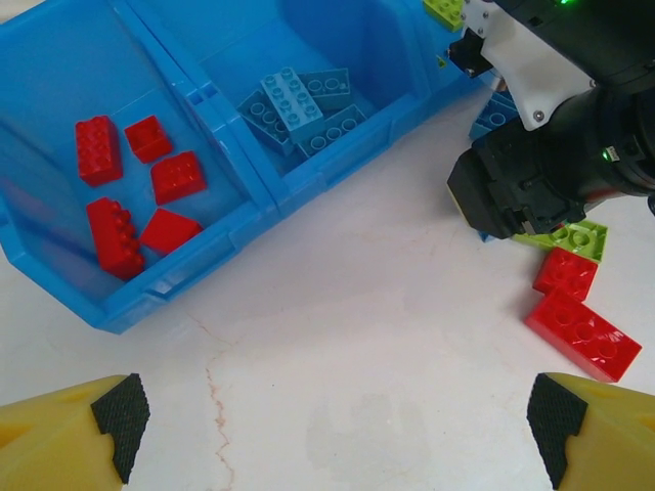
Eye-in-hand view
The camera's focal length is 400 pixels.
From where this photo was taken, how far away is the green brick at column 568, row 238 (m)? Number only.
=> 0.313
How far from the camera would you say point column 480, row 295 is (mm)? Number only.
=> 309
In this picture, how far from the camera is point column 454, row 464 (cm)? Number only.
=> 26.8
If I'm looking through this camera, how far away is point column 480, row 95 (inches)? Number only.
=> 14.9
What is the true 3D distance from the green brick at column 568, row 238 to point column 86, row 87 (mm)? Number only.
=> 440
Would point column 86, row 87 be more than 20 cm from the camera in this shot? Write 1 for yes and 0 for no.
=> 1
